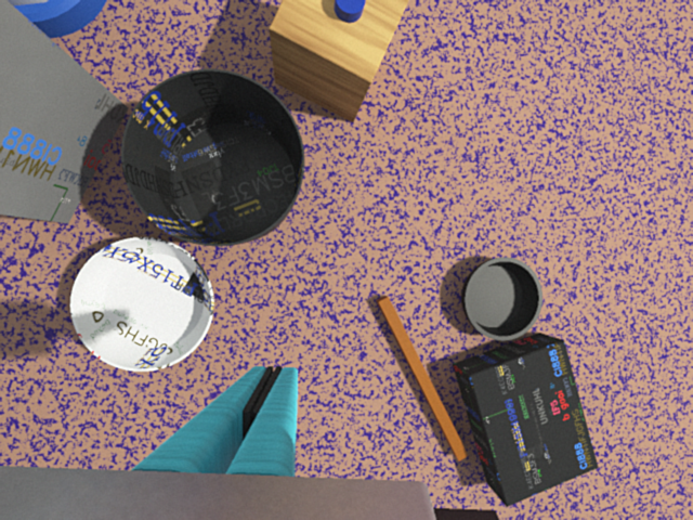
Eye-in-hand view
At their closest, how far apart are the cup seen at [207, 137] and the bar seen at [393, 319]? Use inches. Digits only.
3.4

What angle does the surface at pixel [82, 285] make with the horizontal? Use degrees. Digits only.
71

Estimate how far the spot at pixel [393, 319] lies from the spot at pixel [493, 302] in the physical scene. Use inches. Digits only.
3.2

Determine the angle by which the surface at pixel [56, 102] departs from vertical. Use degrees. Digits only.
0

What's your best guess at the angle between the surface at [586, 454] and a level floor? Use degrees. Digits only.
0

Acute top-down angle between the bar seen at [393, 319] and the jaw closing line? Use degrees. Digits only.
62

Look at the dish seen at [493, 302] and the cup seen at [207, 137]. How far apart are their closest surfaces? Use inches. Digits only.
5.3

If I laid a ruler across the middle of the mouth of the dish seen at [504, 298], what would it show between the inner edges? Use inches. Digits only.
2.2

